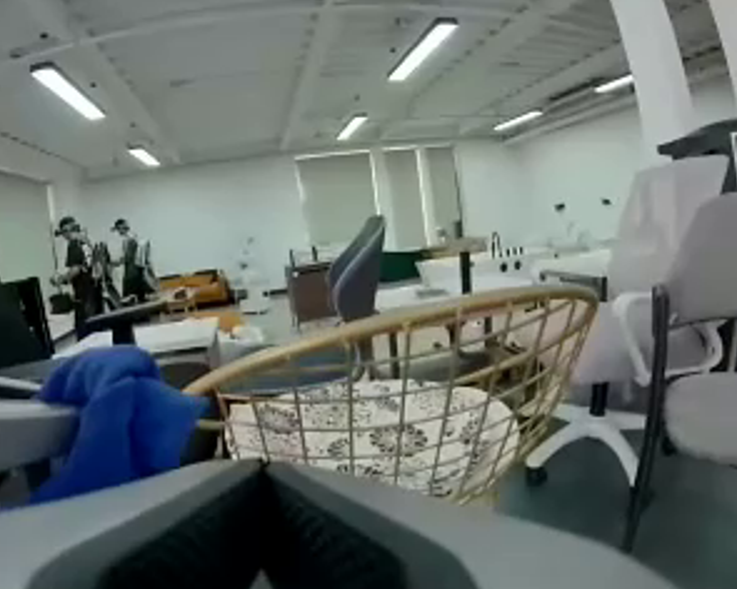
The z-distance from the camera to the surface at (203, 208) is 481 centimetres.
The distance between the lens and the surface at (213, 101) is 397 centimetres.
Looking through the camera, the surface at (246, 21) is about 251 centimetres away.
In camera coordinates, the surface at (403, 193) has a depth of 547 centimetres.
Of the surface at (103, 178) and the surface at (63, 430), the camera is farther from the surface at (103, 178).
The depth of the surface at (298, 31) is 286 centimetres.
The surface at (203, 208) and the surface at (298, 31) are 284 centimetres apart.
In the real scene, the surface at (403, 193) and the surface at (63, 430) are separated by 558 centimetres, point to point.
